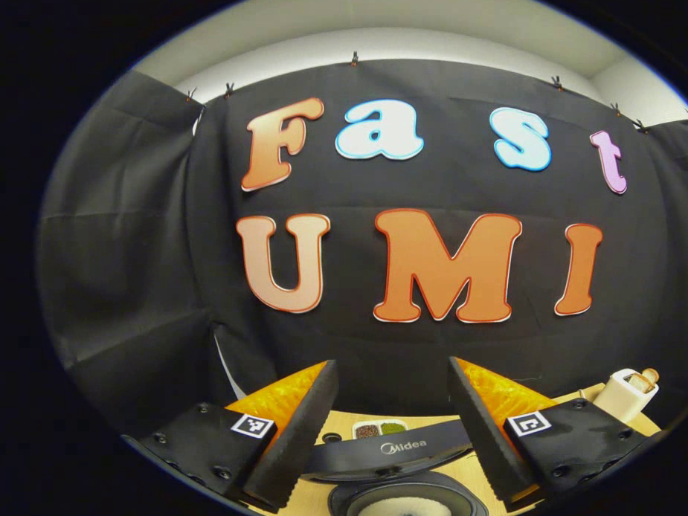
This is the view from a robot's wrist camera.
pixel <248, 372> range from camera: 81.6 cm
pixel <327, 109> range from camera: 59.2 cm
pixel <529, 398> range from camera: 6.4 cm
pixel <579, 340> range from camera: 41.5 cm
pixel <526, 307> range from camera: 47.6 cm
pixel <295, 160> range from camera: 62.4 cm
